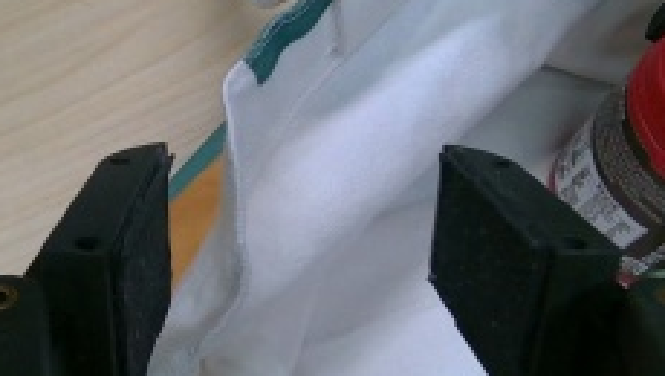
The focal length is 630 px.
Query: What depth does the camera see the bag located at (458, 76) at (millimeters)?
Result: 193
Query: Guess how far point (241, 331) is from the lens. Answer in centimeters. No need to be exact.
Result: 18
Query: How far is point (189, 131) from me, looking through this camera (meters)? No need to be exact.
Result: 0.24
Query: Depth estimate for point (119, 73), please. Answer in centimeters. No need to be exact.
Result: 25
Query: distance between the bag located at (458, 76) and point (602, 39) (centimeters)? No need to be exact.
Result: 10
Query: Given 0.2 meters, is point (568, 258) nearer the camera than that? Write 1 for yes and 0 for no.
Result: 1
